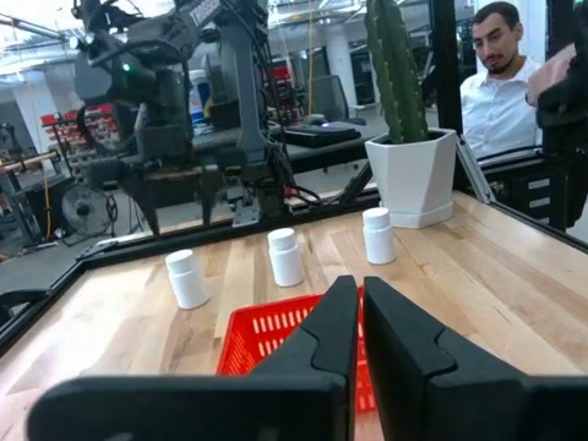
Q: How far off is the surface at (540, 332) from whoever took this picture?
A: It's about 34.3 cm away.
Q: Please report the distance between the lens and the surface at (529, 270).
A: Depth: 43.4 cm.
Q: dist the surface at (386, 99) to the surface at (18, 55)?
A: roughly 427.3 cm
